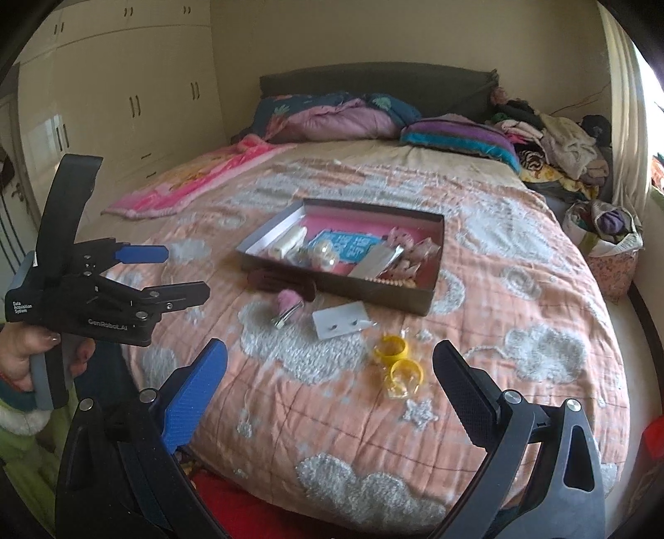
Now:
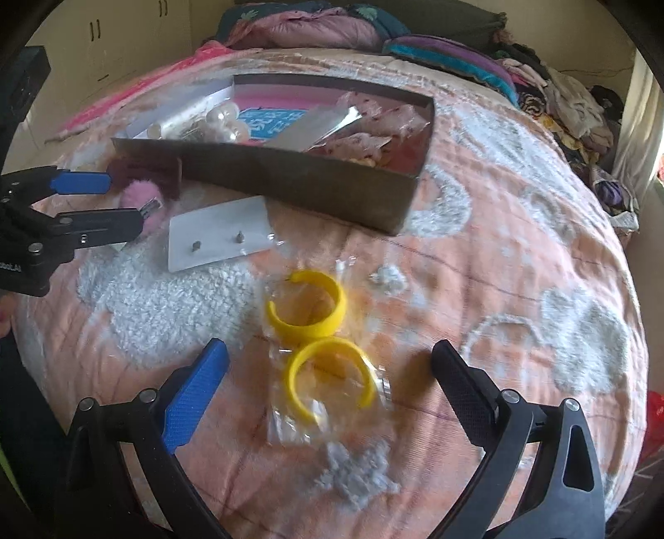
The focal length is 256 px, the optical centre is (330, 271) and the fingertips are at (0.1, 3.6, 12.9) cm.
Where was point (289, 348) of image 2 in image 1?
[386, 366]
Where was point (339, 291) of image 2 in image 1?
[404, 343]
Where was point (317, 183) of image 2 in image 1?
[388, 295]
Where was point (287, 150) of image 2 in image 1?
[369, 280]
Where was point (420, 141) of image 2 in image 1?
[436, 258]
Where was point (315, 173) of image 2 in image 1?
[387, 291]
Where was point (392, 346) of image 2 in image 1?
[428, 363]
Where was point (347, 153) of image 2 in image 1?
[399, 276]
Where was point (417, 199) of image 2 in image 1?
[436, 295]
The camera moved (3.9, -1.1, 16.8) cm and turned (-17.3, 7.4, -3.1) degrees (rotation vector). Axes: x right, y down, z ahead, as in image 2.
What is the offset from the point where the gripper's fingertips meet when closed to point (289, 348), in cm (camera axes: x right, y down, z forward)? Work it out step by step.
In image 1: (386, 366)
Lens distortion: too large to triangulate
Depth ≈ 10.7 cm
Right of the camera = (x - centre x) * depth / focal length = (289 - 330) * 10.7 / 256 = -1.7 cm
Down from the camera = (y - centre y) * depth / focal length = (348 - 271) * 10.7 / 256 = 3.2 cm
From the fingertips = (right, down, depth) - fingertips = (-1.7, 3.2, 10.7) - (0.1, 3.6, 12.9) = (-1.8, -0.4, -2.2) cm
Between the fingers? yes
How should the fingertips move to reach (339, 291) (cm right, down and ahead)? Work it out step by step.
In image 1: (404, 343)
Lens distortion: too large to triangulate
Depth ≈ 11.3 cm
Right of the camera = (x - centre x) * depth / focal length = (339 - 330) * 11.3 / 256 = 0.4 cm
Down from the camera = (y - centre y) * depth / focal length = (291 - 271) * 11.3 / 256 = 0.9 cm
From the fingertips = (right, down, depth) - fingertips = (0.4, 0.9, 11.3) - (0.1, 3.6, 12.9) = (0.3, -2.7, -1.6) cm
Between the fingers? no
